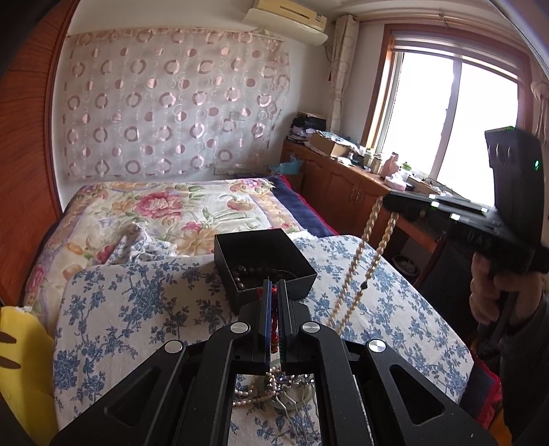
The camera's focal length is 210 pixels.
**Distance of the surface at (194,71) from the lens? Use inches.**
Roughly 53.8 in.

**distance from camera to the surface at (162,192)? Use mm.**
That's 1116 mm.

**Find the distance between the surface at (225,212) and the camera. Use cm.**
Approximately 108.9 cm.

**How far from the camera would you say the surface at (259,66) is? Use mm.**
Somewhere near 1575 mm.

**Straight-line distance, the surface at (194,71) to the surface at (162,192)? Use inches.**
The distance is about 48.2 in.

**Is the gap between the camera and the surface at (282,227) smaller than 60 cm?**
No.

